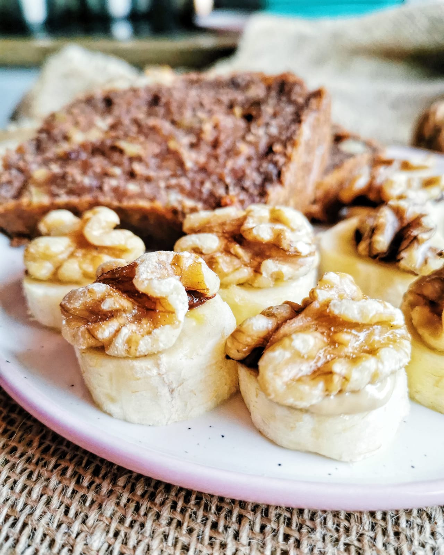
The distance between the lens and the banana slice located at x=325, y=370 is 13.8 cm.
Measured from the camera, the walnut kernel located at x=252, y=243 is 17.0 cm away.
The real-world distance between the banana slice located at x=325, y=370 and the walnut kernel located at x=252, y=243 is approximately 4.2 cm.
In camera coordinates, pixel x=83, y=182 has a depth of 21.2 cm.
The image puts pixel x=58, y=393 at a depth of 15.9 cm.
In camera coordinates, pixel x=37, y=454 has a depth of 15.7 cm.
